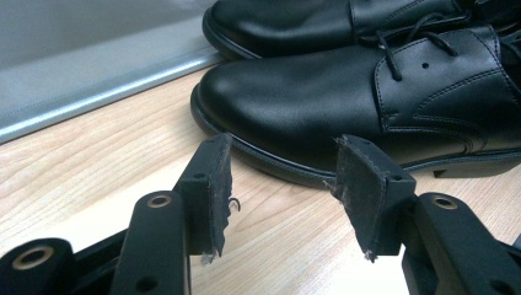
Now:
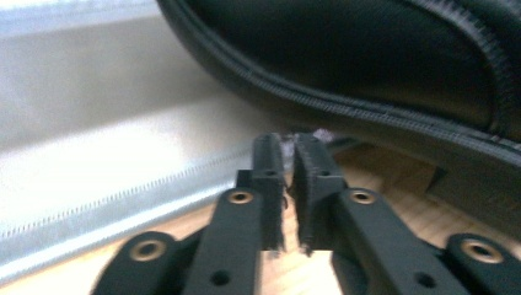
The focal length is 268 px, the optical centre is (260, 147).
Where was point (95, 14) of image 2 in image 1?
out of view
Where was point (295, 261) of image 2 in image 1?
hidden
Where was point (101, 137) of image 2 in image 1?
[84, 53]
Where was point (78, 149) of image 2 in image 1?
[69, 61]
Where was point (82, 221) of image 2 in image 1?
[85, 95]
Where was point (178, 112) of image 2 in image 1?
[137, 36]
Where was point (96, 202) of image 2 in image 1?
[91, 86]
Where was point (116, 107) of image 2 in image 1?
[90, 36]
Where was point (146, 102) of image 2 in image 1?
[112, 32]
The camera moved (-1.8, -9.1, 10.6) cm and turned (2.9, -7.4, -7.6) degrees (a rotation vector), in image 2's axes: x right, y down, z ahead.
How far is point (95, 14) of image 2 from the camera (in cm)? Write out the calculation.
In image 1: out of view, so can't triangulate
Depth by eye ~ 26.4 cm
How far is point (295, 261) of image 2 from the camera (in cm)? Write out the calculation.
In image 1: hidden, so can't triangulate
Depth by eye ~ 14.2 cm
